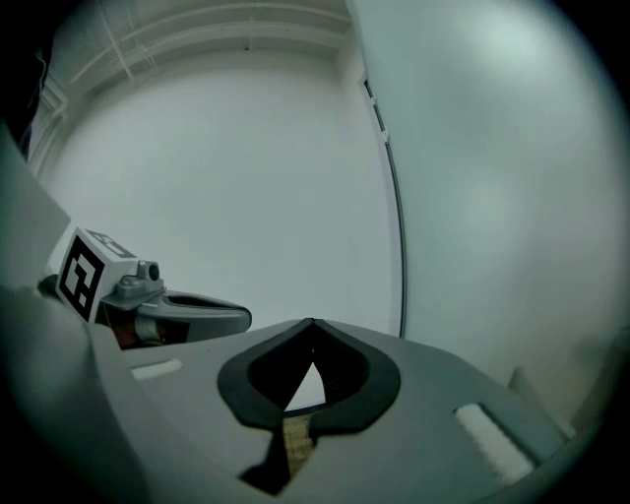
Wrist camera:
Prompt: How far away from the viewer does the spot at 425,256 sit, in inches?
Response: Relative to the camera, the spot at 425,256 sits at a depth of 19.8 inches.

Prompt: How far do you reckon the spot at 374,246 is from the wall at pixel 245,177, in inches? Don't guess: give "n/a" if it isn't shown.
Response: The distance from the spot at 374,246 to the wall at pixel 245,177 is 29.4 inches.

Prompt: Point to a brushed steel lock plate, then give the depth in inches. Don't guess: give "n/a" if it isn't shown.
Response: n/a

